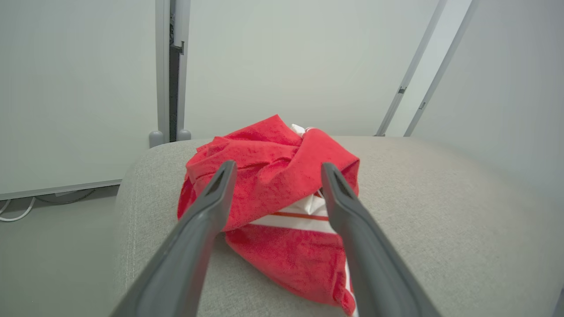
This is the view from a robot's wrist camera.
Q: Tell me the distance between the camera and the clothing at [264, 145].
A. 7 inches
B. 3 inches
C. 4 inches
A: A. 7 inches
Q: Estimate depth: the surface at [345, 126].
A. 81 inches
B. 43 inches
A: B. 43 inches
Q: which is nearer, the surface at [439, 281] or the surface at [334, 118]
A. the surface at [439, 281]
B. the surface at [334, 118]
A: A. the surface at [439, 281]
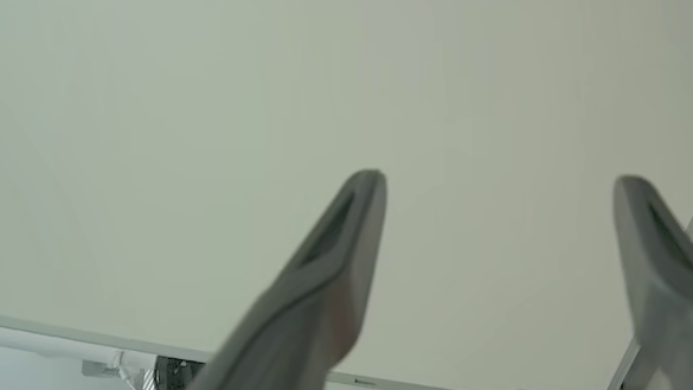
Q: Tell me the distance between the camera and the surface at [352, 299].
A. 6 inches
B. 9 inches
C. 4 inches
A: C. 4 inches
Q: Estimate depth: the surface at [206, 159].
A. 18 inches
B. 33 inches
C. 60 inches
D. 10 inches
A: B. 33 inches
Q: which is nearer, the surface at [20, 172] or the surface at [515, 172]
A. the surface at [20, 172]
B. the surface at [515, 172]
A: B. the surface at [515, 172]
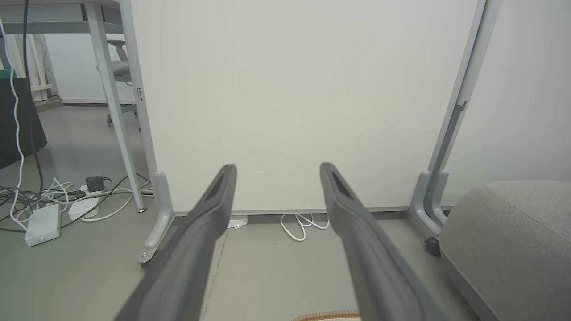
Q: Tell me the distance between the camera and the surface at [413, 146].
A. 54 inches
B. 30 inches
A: B. 30 inches
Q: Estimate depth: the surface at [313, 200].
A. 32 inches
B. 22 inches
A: A. 32 inches
